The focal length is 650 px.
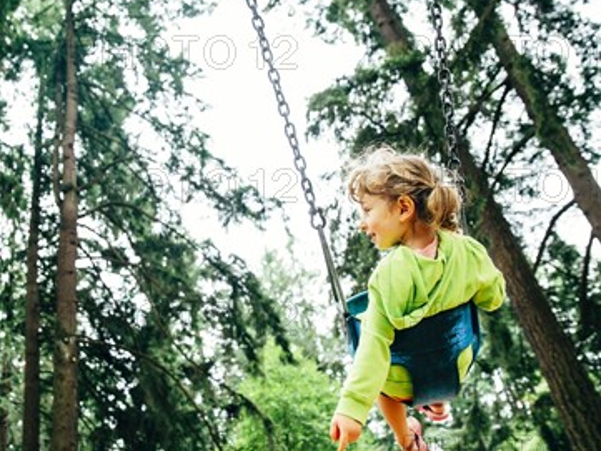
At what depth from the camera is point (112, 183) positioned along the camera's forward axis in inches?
447

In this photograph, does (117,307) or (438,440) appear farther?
(438,440)

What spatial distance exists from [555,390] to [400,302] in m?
5.04

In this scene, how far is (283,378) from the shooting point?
1709 cm

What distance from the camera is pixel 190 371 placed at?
31.5ft

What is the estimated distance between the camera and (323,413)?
17.1 m

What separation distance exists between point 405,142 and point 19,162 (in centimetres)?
649

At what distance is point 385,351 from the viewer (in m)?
2.07

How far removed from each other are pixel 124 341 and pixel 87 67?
16.1ft

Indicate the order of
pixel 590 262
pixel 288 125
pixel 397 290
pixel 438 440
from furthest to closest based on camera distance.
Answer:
1. pixel 438 440
2. pixel 590 262
3. pixel 288 125
4. pixel 397 290

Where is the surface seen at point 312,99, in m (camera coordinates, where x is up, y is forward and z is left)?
(1.57, 8.13, -0.13)

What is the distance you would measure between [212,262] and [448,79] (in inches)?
283

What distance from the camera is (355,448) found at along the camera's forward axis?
1738 cm

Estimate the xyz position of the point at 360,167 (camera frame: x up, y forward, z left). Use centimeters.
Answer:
(22, 249, -22)

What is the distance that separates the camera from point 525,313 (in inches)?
273

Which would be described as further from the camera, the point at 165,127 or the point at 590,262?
the point at 165,127

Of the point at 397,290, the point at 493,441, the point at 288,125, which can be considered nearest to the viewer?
the point at 397,290

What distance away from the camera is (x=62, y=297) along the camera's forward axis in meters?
8.35

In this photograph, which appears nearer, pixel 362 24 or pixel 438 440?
pixel 362 24

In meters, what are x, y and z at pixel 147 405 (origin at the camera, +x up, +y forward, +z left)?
(-2.64, 9.32, 2.25)

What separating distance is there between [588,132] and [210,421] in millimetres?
6121

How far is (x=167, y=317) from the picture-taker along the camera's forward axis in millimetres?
10011

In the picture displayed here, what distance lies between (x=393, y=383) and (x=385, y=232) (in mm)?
541
